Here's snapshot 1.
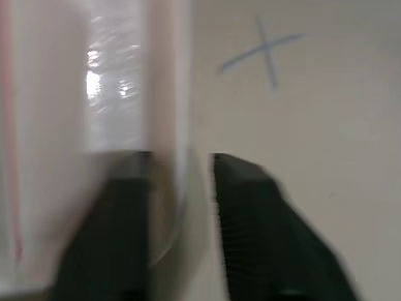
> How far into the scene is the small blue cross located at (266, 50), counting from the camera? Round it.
12cm
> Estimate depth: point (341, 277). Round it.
7cm
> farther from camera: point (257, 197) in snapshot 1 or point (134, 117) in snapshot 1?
point (134, 117) in snapshot 1
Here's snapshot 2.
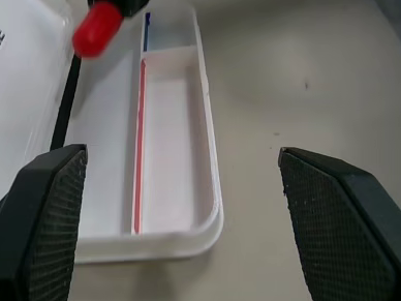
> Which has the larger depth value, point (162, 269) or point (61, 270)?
point (162, 269)
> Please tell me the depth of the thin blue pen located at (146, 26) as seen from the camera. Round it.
29cm
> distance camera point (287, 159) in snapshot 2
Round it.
11cm
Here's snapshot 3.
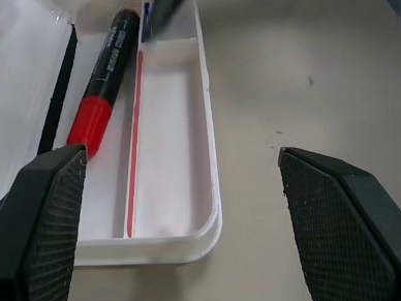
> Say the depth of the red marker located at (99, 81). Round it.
22cm
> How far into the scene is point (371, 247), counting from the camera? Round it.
7cm
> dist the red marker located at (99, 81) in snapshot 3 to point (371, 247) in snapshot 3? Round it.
18cm
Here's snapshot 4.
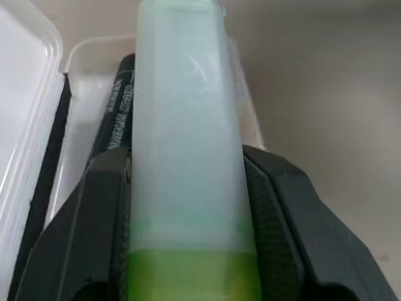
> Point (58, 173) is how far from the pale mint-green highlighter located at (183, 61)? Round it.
8cm
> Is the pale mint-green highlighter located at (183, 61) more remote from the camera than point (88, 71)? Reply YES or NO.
NO
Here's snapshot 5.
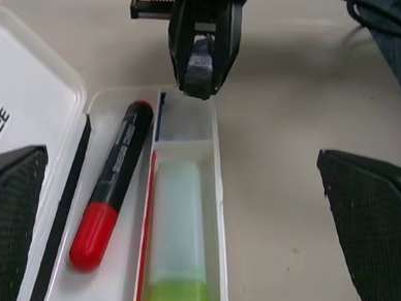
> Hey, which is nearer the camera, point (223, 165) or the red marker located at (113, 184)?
the red marker located at (113, 184)
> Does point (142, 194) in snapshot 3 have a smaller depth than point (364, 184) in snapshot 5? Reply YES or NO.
NO
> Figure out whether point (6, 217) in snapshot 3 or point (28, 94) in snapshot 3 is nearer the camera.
point (6, 217) in snapshot 3
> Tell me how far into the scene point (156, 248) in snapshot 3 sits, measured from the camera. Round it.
16cm
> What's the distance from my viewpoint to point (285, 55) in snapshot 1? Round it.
12cm
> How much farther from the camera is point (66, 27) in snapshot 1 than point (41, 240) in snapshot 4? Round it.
4cm
